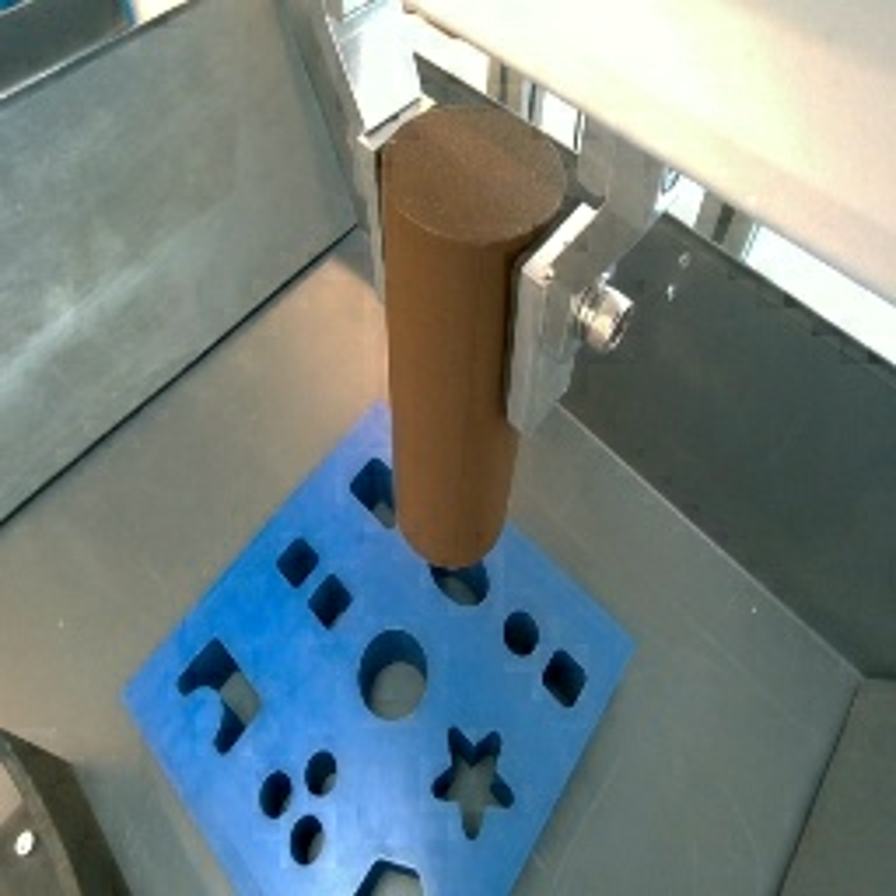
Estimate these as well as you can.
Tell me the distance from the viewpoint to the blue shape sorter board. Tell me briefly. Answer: Measured from the camera, the blue shape sorter board is 324 millimetres away.
